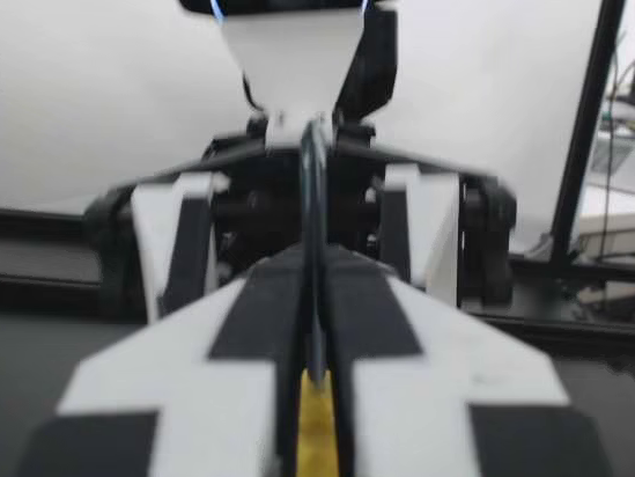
whether the spot at pixel [57, 125] is farther from the viewer than the spot at pixel [72, 278]
Write 1 for yes and 0 for no.
1
Give the depth of the spot at pixel [147, 30] relative to the camera. Report lengths in millimeters.
834 mm, roughly.
From the camera, how far is the spot at pixel [211, 122] (millimeters)?
The depth is 896 mm.
what is distance of the spot at pixel [571, 27] to the camera
Report lengths in millimeters.
That's 779 mm.
